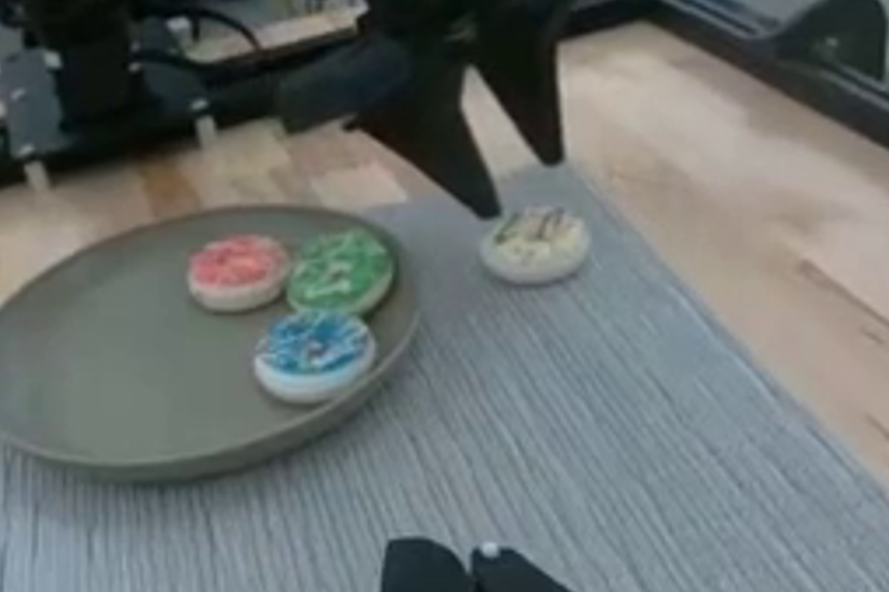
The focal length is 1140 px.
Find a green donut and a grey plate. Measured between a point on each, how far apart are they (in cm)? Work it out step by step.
Green donut: at (341, 264), depth ≈ 50.4 cm
Grey plate: at (117, 387), depth ≈ 49.1 cm
Offset in the image plane ≈ 11.1 cm
Depth offset = 50.4 - 49.1 = 1.3 cm
Total distance = sqrt(offset in the image plane^2 + depth offset^2) = sqrt(11.1^2 + 1.3^2) = 11.2 cm
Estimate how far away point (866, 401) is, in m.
0.416
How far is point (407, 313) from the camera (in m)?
0.485
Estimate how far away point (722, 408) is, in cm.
42.4
